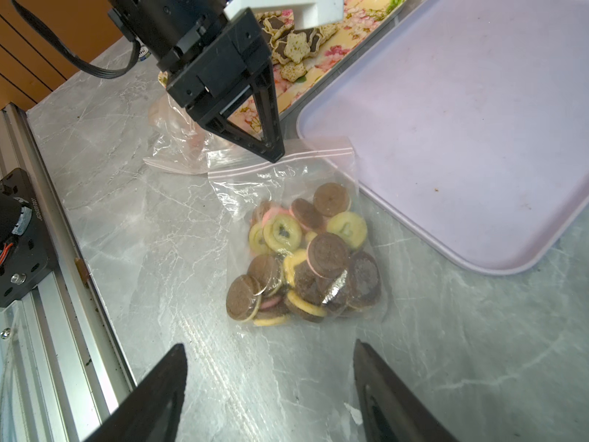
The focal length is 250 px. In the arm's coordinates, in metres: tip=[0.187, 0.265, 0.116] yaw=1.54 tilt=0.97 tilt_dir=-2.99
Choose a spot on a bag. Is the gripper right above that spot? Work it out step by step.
Bag: pixel (301, 264)
Where the gripper would land: (306, 356)
Error right in the image ≈ 0.003 m
Error up in the image ≈ 0.057 m
Image right, in the arm's axes = (cos(yaw), sin(yaw)) = (cos(1.54), sin(1.54)) = (0.031, 1.000)
Image up, in the arm's axes = (-sin(yaw), cos(yaw)) = (-1.000, 0.031)
Move = error right × image right + error up × image up = 0.003 × (0.031, 1.000) + 0.057 × (-1.000, 0.031) = (-0.057, 0.005) m
Target = tip + move = (0.187, 0.265) + (-0.057, 0.005) = (0.130, 0.270) m
Distance to move = √((-0.057)² + 0.005²) = 0.057 m
Lined up (within 0.02 m)? 0.057 ≥ 0.02, so no
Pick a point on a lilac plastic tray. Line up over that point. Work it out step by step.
Lilac plastic tray: pixel (480, 109)
Where the gripper would land: (306, 356)
Error right in the image ≈ 0.174 m
Error up in the image ≈ 0.190 m
Image right, in the arm's axes = (cos(yaw), sin(yaw)) = (cos(1.54), sin(1.54)) = (0.031, 1.000)
Image up, in the arm's axes = (-sin(yaw), cos(yaw)) = (-1.000, 0.031)
Move = error right × image right + error up × image up = 0.174 × (0.031, 1.000) + 0.190 × (-1.000, 0.031) = (-0.185, 0.180) m
Target = tip + move = (0.187, 0.265) + (-0.185, 0.180) = (0.002, 0.445) m
Distance to move = √((-0.185)² + 0.180²) = 0.258 m
Lined up to begin with (within 0.02 m)? 0.258 ≥ 0.02, so no
